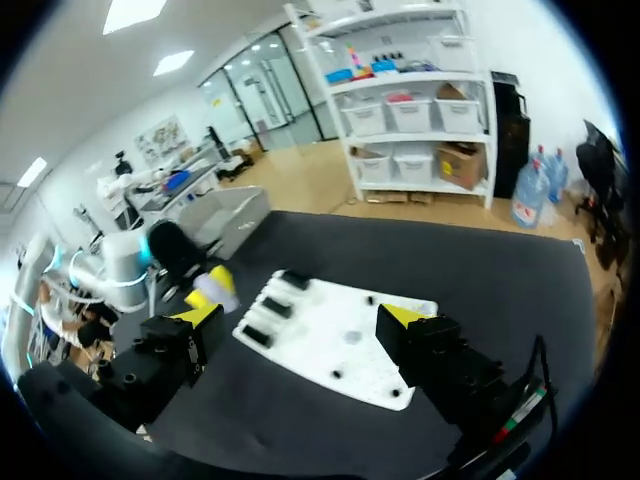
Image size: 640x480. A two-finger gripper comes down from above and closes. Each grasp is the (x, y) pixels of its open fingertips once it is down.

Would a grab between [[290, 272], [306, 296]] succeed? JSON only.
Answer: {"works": true}

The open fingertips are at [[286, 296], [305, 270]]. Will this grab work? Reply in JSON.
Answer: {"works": true}

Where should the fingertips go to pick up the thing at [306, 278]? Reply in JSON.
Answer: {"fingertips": [[291, 300], [308, 269]]}

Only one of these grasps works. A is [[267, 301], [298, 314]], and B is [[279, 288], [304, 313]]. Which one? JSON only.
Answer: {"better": "A", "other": "slips"}

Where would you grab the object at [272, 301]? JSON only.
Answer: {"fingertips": [[258, 312], [303, 312]]}

